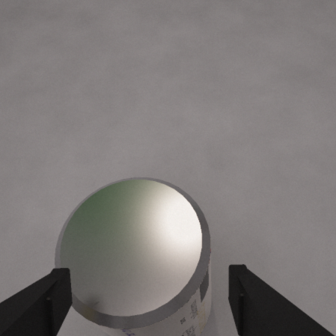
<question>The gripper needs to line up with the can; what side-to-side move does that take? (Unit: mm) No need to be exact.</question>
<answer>left: 6 millimetres</answer>
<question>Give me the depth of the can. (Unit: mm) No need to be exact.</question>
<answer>154 millimetres</answer>
